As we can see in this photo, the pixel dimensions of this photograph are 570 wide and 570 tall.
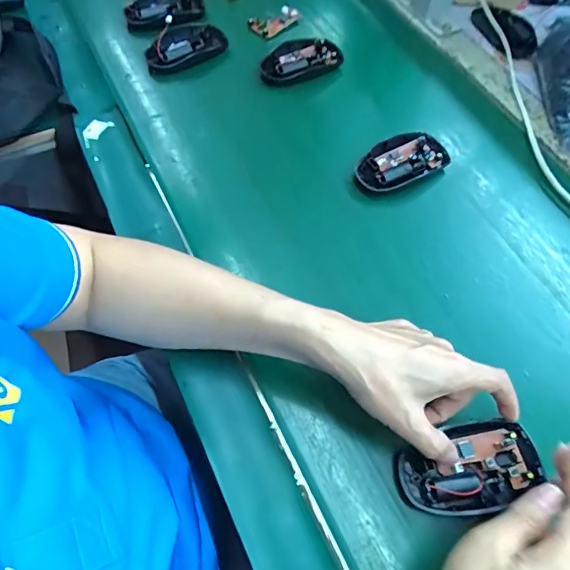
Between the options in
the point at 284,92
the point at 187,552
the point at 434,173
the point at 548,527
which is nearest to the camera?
the point at 548,527

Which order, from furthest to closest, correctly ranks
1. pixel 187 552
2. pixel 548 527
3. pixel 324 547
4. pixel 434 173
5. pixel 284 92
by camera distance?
pixel 284 92
pixel 434 173
pixel 187 552
pixel 324 547
pixel 548 527

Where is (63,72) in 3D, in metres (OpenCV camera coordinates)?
(-0.273, -0.261, 0.549)

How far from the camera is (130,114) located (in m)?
0.510

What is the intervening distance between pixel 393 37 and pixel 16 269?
1.823ft

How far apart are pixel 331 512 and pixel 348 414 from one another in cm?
7.3

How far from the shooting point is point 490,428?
0.353m

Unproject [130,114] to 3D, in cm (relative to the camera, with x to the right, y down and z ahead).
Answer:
(-17.5, -19.4, 51.0)

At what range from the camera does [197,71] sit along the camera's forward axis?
0.559 metres

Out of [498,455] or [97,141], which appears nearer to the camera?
[498,455]

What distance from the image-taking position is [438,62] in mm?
572

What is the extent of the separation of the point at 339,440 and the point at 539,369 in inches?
7.94

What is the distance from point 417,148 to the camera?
48.4 centimetres

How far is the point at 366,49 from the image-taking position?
61.8 cm

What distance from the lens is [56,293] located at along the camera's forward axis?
0.298 m

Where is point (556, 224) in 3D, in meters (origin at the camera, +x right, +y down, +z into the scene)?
(0.275, -0.062, 0.464)

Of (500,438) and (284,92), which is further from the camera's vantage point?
(284,92)

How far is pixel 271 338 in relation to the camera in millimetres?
321

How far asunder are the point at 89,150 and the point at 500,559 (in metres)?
0.497

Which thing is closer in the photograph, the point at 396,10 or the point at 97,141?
the point at 97,141

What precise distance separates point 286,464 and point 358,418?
0.068m

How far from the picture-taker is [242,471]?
0.342 m

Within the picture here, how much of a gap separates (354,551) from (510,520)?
10.5 cm
